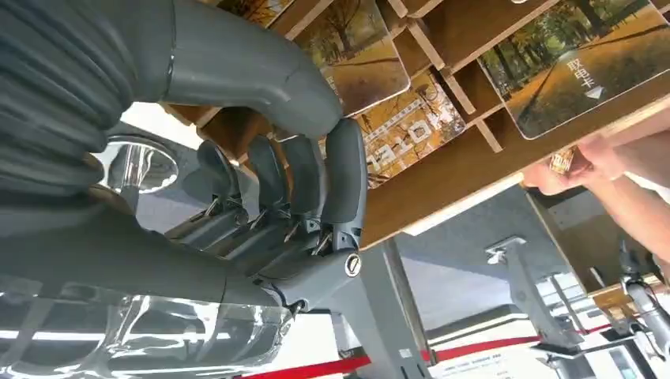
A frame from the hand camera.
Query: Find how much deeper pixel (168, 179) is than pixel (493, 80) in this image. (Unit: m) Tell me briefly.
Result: Pixel (168, 179) is 1.30 m farther back.
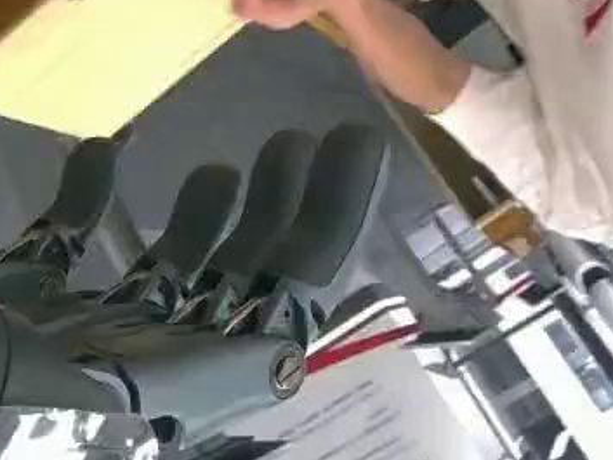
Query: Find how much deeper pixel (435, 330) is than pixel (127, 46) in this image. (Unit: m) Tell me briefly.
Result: Pixel (435, 330) is 2.87 m farther back.
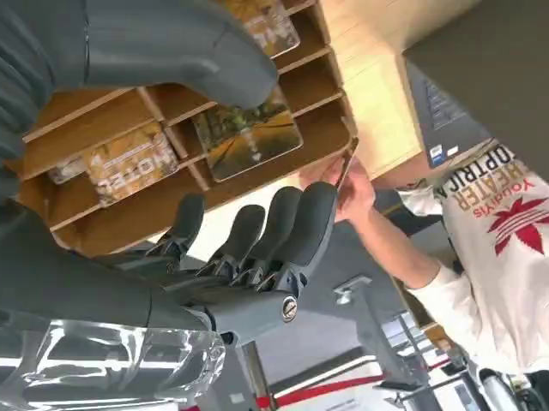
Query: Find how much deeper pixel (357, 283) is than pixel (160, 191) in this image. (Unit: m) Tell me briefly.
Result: Pixel (357, 283) is 3.21 m farther back.
